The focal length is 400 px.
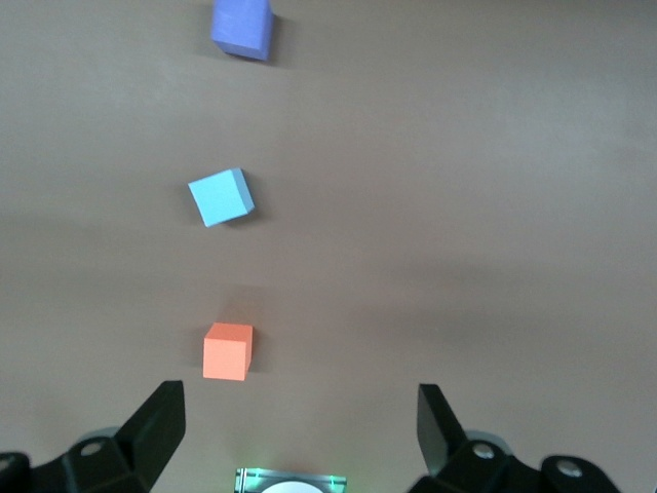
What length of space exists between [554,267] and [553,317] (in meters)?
0.086

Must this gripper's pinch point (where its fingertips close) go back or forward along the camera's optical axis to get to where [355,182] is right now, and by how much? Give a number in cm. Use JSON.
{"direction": "forward", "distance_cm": 41.7}

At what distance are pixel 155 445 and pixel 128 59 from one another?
0.560 metres

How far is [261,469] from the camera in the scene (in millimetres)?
693

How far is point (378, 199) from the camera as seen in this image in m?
0.588

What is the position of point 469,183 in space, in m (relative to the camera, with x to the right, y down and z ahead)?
(0.205, -0.096, 0.586)

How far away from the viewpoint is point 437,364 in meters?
0.654

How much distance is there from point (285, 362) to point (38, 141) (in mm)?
484

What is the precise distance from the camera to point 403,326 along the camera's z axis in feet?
2.087

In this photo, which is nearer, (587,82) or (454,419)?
(454,419)

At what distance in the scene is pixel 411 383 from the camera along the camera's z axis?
66.1cm

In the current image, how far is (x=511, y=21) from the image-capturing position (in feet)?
1.760

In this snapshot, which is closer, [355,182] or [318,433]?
[355,182]

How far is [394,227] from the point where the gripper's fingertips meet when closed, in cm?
45.6

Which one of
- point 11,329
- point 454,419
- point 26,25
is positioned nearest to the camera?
point 454,419

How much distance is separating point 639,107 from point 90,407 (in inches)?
38.08

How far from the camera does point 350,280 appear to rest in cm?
61.6

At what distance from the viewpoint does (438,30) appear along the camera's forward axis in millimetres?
536

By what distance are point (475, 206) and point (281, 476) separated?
0.570 meters

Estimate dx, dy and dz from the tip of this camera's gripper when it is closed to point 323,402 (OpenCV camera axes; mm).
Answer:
(-1, 198, 500)

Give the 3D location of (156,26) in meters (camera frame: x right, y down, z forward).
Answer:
(-0.232, -0.295, 0.524)

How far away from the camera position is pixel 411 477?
706 mm

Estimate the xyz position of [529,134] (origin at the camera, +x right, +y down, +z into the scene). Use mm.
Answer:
(287, -165, 572)

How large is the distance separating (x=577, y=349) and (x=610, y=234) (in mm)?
197

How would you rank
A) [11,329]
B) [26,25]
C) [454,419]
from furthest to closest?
1. [11,329]
2. [26,25]
3. [454,419]

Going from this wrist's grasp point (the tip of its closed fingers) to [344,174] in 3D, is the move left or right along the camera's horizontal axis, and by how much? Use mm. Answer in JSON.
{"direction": "right", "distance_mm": 30}

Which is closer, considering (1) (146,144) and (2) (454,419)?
(2) (454,419)
